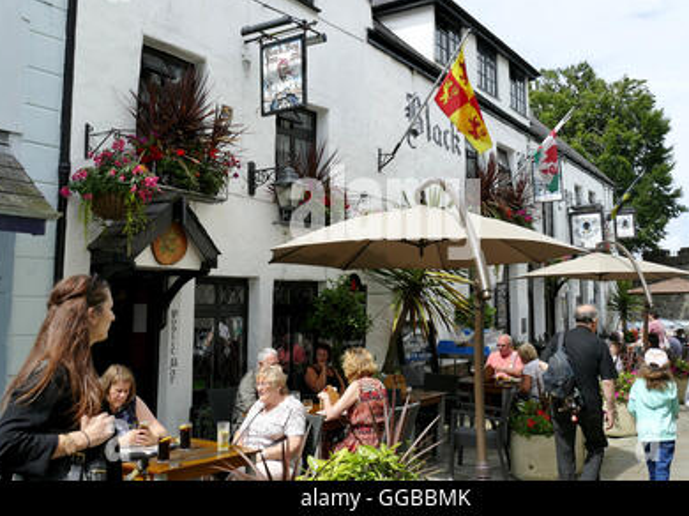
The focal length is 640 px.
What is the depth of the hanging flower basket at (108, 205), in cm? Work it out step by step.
Edges: (91, 207), (125, 207)
True size: about 33.2 cm
Apparent size = 125 - 91 = 34 px
Depth = focal length * true size / apparent size = 640 * 33.2 / 34 = 624.9 cm
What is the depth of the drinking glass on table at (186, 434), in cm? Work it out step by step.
Edges: (185, 423), (184, 449)
True size: about 19.2 cm
Apparent size = sqrt((185 - 184)^2 + (449 - 423)^2) = 26 px
Depth = focal length * true size / apparent size = 640 * 19.2 / 26 = 472.6 cm
